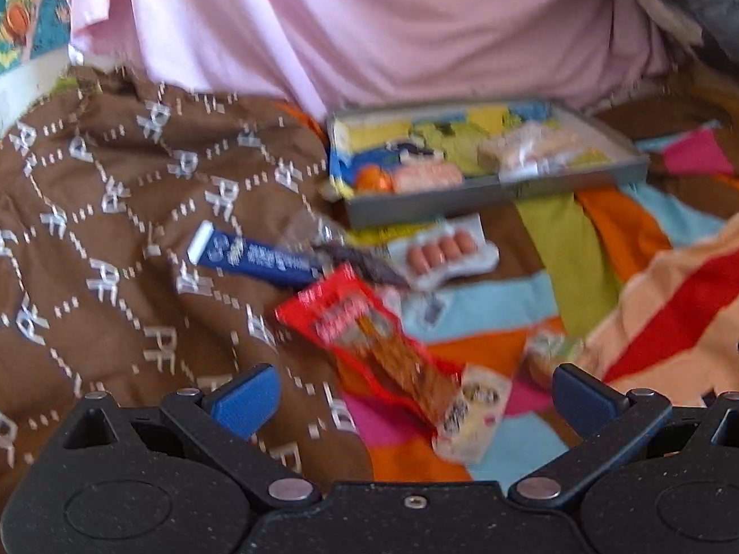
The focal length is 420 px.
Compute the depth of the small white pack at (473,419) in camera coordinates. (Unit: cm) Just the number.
27.3

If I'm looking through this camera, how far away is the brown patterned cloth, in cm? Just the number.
27.0

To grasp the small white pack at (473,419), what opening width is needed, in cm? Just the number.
3.6

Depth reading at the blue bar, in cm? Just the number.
31.7

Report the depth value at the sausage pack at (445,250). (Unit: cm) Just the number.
37.3

